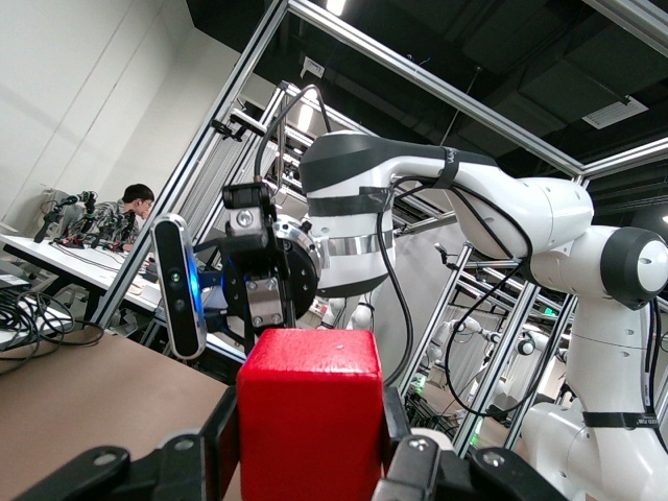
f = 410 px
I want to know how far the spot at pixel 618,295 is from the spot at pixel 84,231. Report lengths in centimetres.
Just about 260.7cm.

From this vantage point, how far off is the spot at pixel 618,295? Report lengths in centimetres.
I'd estimate 54.8cm.

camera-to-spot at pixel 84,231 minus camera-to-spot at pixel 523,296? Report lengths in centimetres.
The spot at pixel 84,231 is 86.5cm farther back.

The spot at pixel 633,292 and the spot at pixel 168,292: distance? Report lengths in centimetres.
57.4cm or so.

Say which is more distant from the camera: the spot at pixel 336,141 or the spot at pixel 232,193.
The farther one is the spot at pixel 336,141.

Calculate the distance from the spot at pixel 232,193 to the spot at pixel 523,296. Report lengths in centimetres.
Best guess: 143.7cm.

